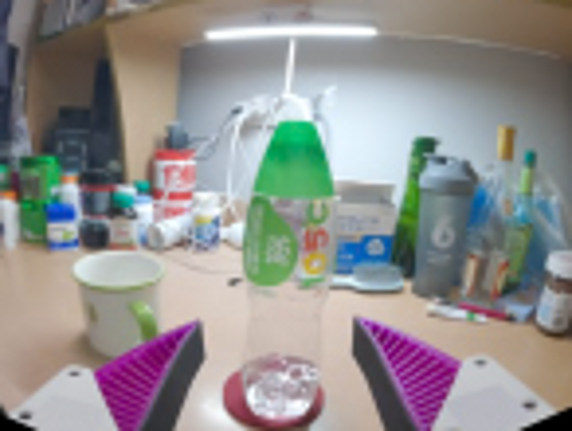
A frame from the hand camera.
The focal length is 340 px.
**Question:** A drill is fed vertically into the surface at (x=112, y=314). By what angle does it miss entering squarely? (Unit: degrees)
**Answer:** 84

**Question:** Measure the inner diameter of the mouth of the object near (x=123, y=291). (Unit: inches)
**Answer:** 4

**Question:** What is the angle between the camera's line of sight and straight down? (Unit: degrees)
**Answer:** 77

